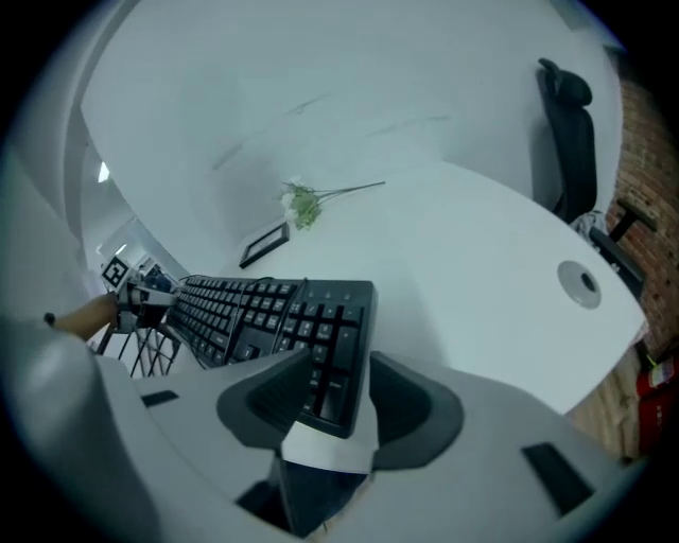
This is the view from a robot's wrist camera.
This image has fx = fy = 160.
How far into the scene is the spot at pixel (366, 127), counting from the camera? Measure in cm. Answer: The spot at pixel (366, 127) sits 36.8 cm from the camera.
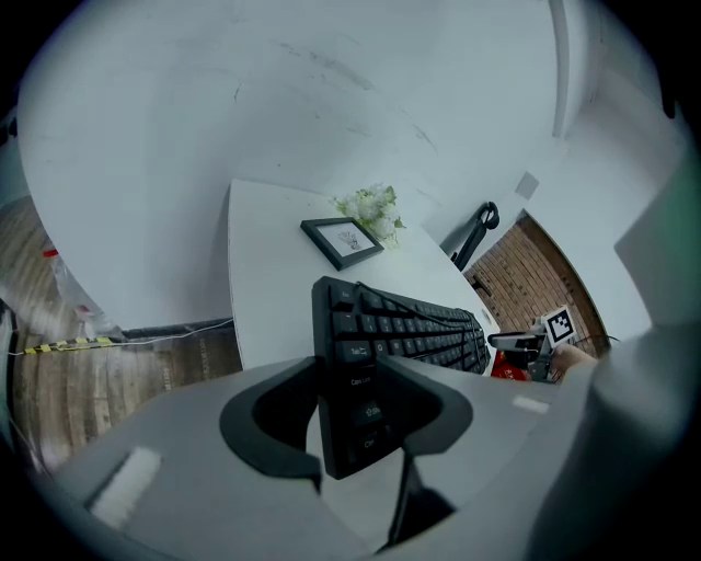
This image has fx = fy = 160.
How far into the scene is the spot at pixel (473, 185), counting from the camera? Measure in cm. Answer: The spot at pixel (473, 185) sits 69.5 cm from the camera.
